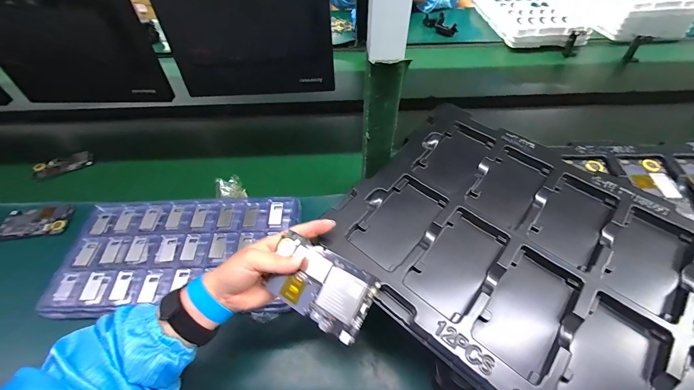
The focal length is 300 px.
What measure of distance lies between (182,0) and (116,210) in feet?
1.390

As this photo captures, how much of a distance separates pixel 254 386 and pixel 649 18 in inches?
56.56

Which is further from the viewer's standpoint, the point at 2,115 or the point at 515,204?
the point at 2,115

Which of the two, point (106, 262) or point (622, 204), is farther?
point (106, 262)

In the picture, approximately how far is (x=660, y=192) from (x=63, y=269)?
91.3 centimetres

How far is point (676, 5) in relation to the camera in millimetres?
941

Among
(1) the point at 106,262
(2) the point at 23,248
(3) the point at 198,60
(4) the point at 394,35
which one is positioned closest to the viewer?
(4) the point at 394,35

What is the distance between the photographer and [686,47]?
102.3 centimetres

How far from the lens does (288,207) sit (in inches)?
22.37

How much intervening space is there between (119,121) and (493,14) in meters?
1.323

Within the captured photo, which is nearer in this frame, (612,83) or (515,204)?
(515,204)

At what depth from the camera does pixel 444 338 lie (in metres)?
0.303

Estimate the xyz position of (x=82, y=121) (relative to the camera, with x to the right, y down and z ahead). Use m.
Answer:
(-0.798, -0.222, 0.917)

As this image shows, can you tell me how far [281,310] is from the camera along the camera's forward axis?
1.548 ft

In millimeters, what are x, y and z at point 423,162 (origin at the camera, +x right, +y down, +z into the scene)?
(113, -48, 448)

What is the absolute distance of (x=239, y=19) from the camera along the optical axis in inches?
25.75

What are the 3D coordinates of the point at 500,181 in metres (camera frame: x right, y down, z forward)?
(0.218, -0.019, 0.432)

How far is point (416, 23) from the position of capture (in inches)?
47.64

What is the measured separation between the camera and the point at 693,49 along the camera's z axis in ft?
3.319

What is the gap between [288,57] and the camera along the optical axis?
2.525ft

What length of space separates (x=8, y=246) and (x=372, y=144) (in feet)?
2.303

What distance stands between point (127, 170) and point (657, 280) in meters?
1.079

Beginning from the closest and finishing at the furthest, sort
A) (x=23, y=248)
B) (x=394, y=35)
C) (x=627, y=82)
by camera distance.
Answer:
(x=394, y=35)
(x=23, y=248)
(x=627, y=82)
